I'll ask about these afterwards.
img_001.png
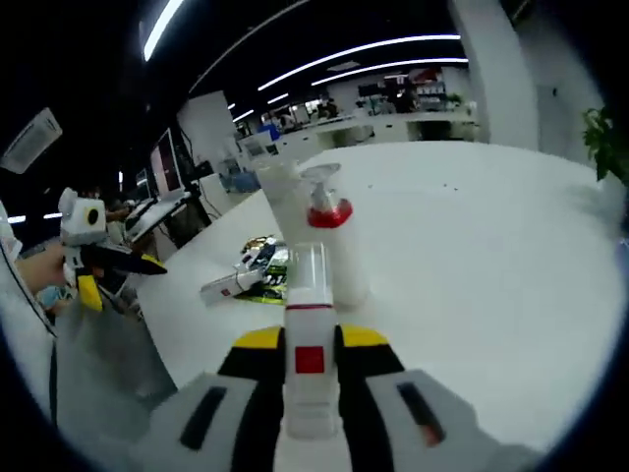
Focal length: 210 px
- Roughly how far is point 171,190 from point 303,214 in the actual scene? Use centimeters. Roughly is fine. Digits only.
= 70
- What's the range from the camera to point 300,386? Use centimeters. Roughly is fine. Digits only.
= 9
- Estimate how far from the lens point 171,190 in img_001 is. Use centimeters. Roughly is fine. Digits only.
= 64
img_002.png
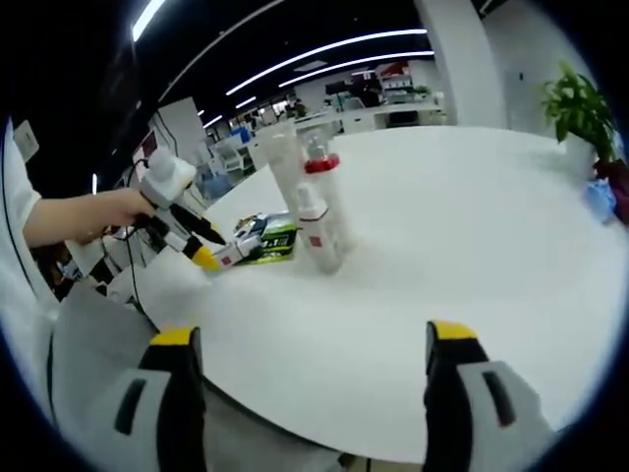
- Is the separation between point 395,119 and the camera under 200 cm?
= no
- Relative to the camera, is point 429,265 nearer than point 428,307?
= no
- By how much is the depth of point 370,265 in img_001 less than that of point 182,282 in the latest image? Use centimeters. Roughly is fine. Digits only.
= 6
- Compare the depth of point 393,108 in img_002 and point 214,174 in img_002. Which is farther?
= point 214,174 in img_002
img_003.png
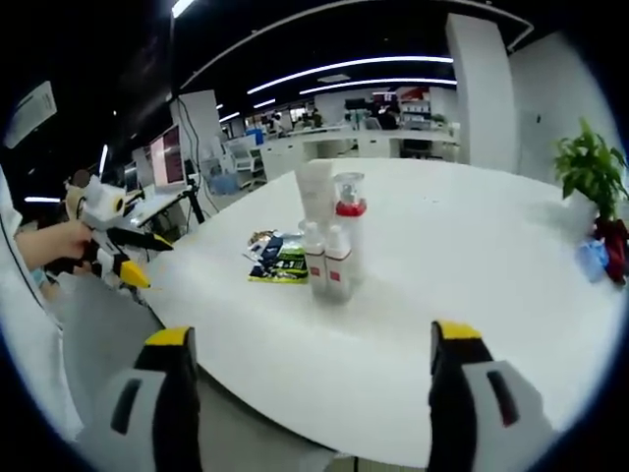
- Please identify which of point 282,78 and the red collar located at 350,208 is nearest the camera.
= red collar located at 350,208
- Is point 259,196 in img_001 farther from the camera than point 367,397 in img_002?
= yes
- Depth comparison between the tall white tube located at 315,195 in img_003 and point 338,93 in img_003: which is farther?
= point 338,93 in img_003
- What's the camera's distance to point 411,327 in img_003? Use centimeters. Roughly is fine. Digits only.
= 23
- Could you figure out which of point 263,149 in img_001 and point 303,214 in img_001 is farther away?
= point 263,149 in img_001
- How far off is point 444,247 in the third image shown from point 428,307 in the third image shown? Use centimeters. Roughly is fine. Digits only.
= 16
